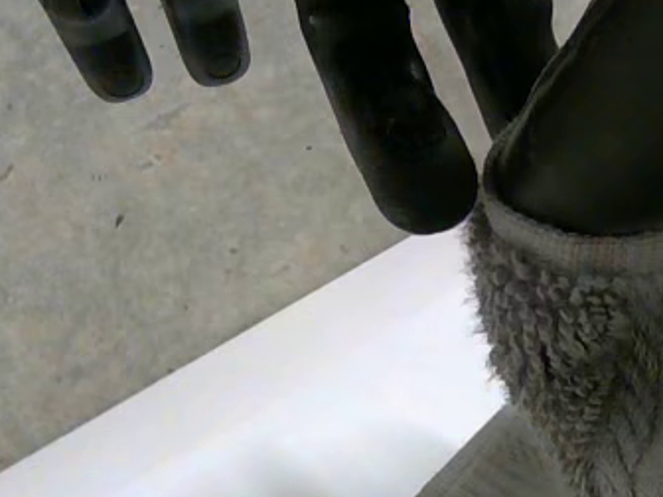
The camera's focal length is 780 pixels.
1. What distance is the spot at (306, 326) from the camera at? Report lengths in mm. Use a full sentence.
In camera coordinates, the spot at (306, 326) has a depth of 470 mm.
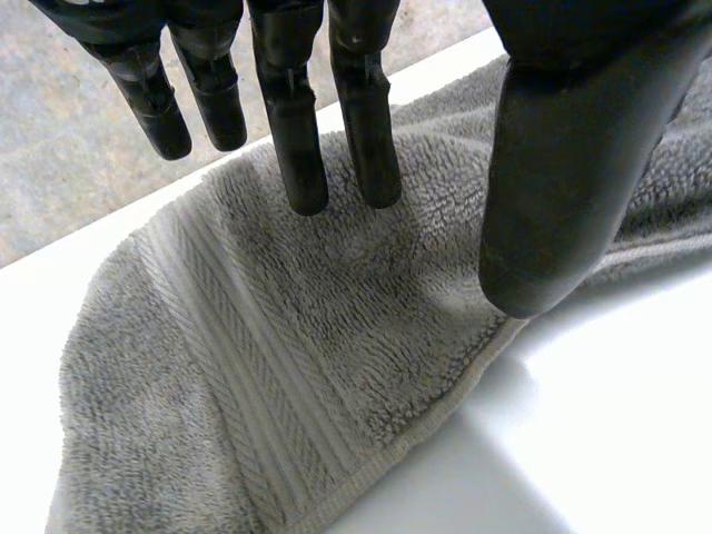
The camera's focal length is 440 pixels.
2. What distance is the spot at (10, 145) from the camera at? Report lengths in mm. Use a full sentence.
In camera coordinates, the spot at (10, 145) has a depth of 562 mm.
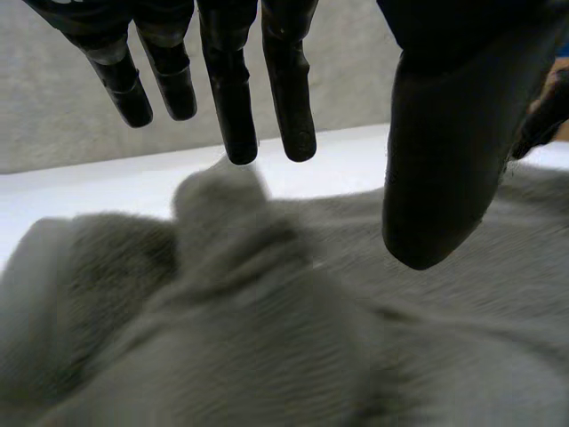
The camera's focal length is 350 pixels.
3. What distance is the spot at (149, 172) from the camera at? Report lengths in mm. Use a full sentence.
In camera coordinates, the spot at (149, 172) has a depth of 532 mm.
